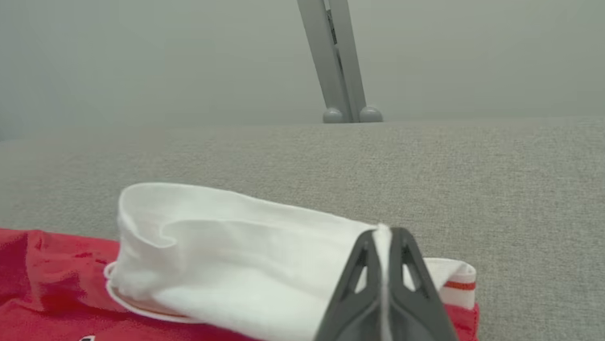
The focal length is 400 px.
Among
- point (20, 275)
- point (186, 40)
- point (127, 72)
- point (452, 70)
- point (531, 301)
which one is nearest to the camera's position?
point (531, 301)

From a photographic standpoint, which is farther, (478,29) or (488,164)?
(478,29)

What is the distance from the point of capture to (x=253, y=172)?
349 millimetres

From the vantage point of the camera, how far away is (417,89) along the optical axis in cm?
64.5

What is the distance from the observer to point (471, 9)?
54.3cm

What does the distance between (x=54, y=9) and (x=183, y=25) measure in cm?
27.3

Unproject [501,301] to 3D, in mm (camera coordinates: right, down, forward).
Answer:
(102, 67, 187)

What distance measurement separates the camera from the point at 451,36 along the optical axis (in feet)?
1.883

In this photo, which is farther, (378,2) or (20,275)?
(378,2)

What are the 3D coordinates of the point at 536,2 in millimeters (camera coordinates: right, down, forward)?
(310, -226, 505)

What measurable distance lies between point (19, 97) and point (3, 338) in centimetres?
95.9

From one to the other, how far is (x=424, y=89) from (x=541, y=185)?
41.6 cm

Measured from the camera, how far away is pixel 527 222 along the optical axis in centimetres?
22.4

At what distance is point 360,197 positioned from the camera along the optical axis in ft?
0.933

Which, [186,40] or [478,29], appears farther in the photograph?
[186,40]

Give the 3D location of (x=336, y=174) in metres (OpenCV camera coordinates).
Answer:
(0.028, 0.003, 0.319)

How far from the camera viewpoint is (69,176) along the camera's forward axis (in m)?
0.439

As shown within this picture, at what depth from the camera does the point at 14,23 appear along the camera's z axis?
0.895 meters

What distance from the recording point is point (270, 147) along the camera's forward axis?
0.387 metres

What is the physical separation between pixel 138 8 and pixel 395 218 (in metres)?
0.681

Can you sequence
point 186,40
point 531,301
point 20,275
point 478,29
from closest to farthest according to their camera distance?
point 531,301
point 20,275
point 478,29
point 186,40

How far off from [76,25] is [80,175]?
0.526m

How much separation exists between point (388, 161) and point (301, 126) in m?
0.130
